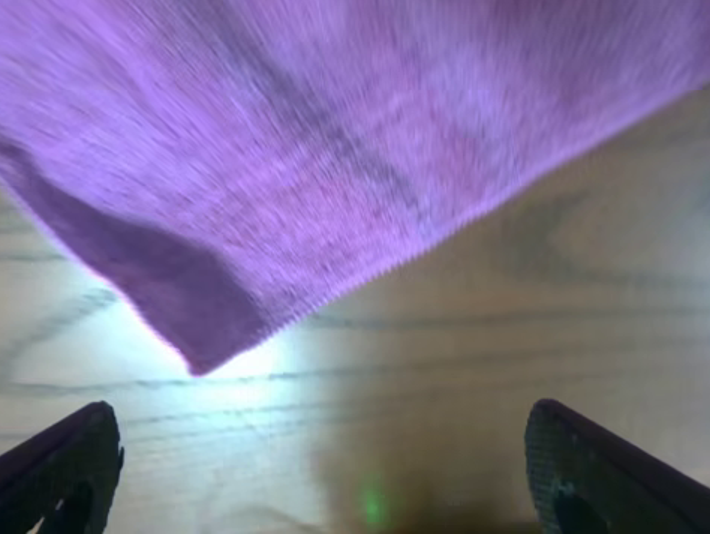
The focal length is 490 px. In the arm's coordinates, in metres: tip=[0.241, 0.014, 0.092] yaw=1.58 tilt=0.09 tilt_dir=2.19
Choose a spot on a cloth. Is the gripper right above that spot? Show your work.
Cloth: at (250, 143)
Spot straight below the gripper: (297, 249)
Gap right in the picture ≈ -0.017 m
Gap up in the picture ≈ 0.042 m
Picture right, in the arm's axes = (cos(yaw), sin(yaw)) = (cos(1.58), sin(1.58)) = (-0.009, 1.000)
Picture up, in the arm's axes = (-sin(yaw), cos(yaw)) = (-1.000, -0.009)
Move = gap right × picture right + gap up × picture up = -0.017 × (-0.009, 1.000) + 0.042 × (-1.000, -0.009) = (-0.042, -0.017) m
Goal = tip + move = (0.241, 0.014) + (-0.042, -0.017) = (0.199, -0.003) m
Length of the move = √((-0.042)² + (-0.017)²) = 0.045 m
Lined up (within 0.02 m)? 0.045 ≥ 0.02, so no
